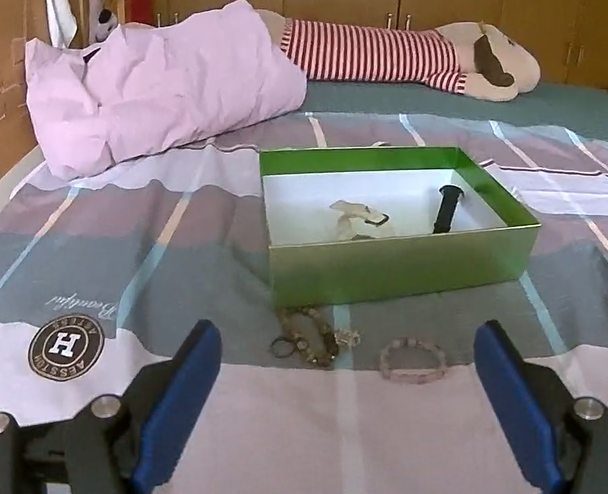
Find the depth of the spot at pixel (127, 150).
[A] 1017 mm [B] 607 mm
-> B
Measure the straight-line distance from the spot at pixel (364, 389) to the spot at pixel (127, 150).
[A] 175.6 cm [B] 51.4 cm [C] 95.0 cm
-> B
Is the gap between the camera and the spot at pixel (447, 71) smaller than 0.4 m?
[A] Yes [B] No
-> B
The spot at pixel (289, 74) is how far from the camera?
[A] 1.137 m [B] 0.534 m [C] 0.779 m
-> C
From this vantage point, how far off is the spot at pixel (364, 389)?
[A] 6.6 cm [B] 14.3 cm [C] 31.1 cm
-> C
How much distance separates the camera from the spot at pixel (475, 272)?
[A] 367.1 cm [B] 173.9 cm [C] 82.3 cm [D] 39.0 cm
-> D
